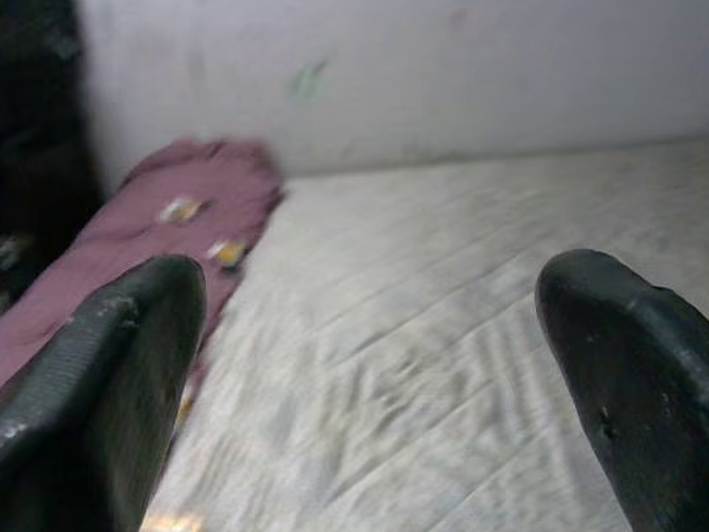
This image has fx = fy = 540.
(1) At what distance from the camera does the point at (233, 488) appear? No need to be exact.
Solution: Approx. 64 centimeters
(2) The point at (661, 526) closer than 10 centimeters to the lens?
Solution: Yes
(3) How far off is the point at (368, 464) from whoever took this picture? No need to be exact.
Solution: Approx. 64 centimeters
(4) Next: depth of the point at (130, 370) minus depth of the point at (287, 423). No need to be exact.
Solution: Approx. -65 centimeters
